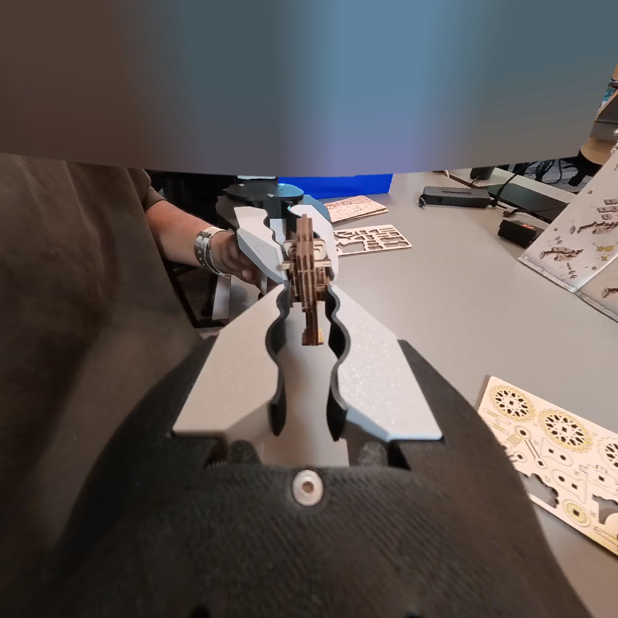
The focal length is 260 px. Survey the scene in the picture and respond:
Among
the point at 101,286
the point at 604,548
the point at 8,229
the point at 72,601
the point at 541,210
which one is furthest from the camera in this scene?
the point at 541,210

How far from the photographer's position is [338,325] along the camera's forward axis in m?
0.101

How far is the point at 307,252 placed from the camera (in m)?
0.136

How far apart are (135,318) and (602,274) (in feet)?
1.735

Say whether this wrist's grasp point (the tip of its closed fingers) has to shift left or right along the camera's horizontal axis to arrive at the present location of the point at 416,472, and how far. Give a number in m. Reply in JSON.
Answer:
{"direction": "right", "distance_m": 0.023}

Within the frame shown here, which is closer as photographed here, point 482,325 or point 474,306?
point 482,325

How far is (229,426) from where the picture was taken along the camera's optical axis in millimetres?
64

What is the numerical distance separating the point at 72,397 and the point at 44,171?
0.497ft

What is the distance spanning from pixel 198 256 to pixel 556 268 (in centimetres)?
47.2

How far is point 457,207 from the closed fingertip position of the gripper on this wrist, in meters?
0.556

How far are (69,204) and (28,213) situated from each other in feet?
0.139

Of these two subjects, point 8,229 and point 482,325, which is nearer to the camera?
point 8,229

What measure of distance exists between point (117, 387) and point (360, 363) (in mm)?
223

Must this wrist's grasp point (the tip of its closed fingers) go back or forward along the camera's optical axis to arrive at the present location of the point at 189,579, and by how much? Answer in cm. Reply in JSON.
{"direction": "back", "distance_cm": 11.3}

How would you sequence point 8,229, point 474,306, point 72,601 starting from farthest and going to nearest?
point 474,306, point 8,229, point 72,601

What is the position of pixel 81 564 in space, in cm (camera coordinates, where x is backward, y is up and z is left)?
(-4.4, -4.3, 3.8)

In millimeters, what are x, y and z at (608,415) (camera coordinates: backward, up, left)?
(-216, -88, -250)

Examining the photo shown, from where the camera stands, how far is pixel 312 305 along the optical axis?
0.146 metres

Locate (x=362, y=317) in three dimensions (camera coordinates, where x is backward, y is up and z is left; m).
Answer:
(-0.104, -0.004, -0.022)

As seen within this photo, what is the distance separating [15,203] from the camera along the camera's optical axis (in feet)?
0.458

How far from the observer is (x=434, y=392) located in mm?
74

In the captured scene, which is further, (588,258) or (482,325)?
(588,258)

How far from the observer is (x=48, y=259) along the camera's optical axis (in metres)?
0.156

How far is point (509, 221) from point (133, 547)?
1.846ft

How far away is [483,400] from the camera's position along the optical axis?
0.228m

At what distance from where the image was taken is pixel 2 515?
0.432 ft

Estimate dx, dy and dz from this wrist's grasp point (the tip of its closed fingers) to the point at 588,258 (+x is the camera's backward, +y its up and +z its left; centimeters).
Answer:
(-16.9, 4.8, -34.7)
